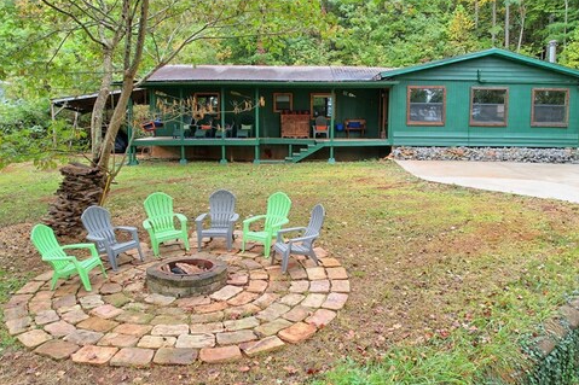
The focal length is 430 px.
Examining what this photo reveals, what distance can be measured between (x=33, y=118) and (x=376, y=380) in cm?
1831

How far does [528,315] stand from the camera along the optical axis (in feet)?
10.3

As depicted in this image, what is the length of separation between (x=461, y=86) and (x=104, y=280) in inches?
479

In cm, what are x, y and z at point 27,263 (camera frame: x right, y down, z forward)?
(-271, 73, 460)

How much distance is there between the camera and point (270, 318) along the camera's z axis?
3215 millimetres

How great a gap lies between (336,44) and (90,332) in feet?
73.8

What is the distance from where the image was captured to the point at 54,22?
20.6 ft

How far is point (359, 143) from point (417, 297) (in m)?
9.95

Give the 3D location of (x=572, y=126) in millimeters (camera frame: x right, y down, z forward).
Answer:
(8768, -2061, 12915)

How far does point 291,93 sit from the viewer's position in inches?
561

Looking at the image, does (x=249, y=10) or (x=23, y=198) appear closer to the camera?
(x=249, y=10)

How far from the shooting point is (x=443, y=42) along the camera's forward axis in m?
23.2

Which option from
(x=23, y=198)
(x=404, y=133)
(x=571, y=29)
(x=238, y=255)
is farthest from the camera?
(x=571, y=29)

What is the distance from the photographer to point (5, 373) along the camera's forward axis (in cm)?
267

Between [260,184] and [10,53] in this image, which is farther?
[260,184]

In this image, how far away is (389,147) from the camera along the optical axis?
45.7 feet

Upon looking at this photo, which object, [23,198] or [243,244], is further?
[23,198]

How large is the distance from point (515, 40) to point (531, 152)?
16.9 metres

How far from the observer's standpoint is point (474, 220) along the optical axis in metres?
5.75

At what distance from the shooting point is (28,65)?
6.12 meters

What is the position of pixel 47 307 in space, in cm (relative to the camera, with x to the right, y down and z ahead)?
(-189, 90, 348)

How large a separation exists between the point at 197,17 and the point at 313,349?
5611 millimetres

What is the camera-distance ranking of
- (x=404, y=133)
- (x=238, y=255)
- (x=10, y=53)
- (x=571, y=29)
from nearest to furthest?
1. (x=238, y=255)
2. (x=10, y=53)
3. (x=404, y=133)
4. (x=571, y=29)
